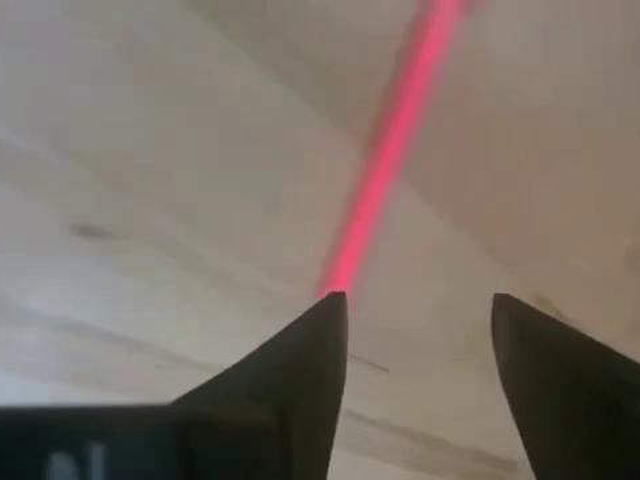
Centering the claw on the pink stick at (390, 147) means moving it 0.9 centimetres left and 3.6 centimetres up.
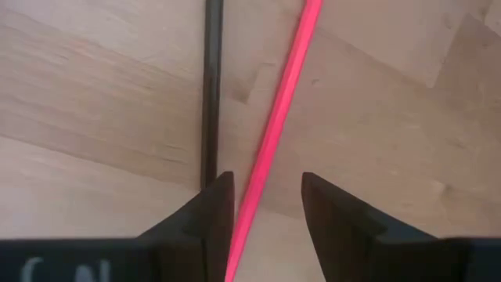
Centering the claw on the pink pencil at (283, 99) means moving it 0.5 centimetres right and 3.2 centimetres up.
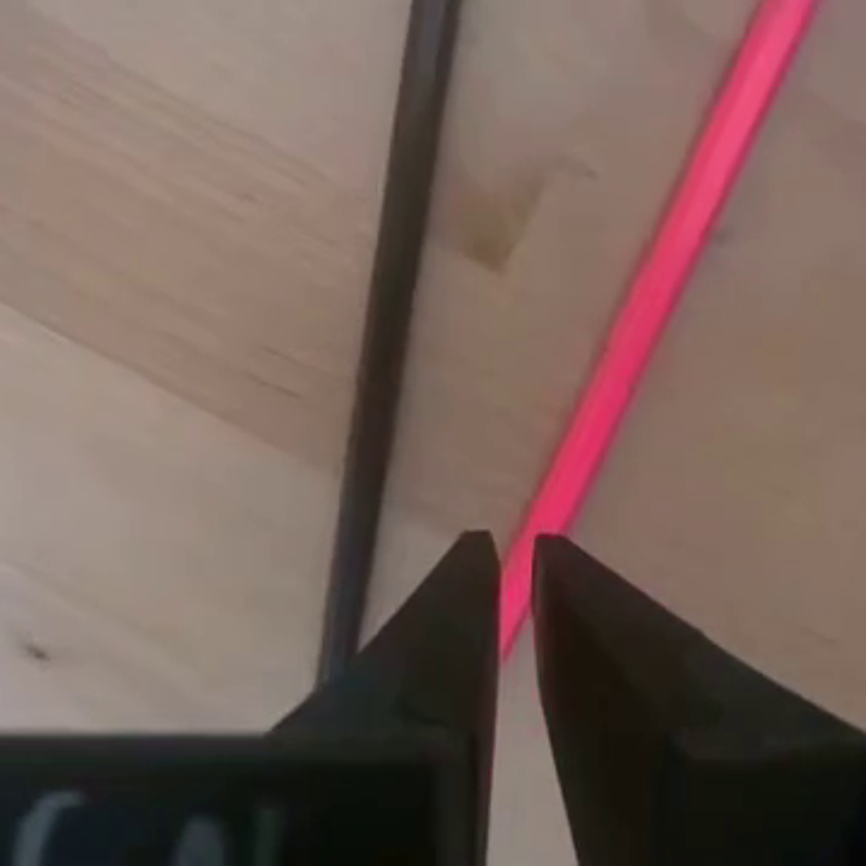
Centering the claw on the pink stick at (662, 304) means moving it 2.4 centimetres right and 3.1 centimetres up.
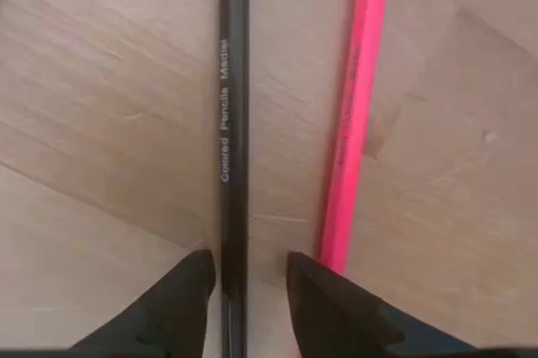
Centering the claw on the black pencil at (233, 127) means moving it 0.7 centimetres left and 4.2 centimetres up.
